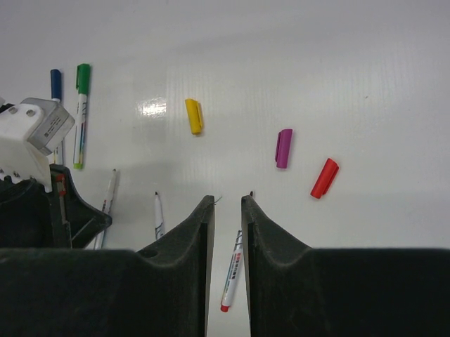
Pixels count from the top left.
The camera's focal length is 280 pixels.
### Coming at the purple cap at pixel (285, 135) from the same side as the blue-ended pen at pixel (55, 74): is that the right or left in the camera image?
left

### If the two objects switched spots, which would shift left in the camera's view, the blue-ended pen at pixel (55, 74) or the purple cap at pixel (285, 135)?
the purple cap

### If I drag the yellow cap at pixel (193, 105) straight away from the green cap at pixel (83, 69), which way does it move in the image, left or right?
right

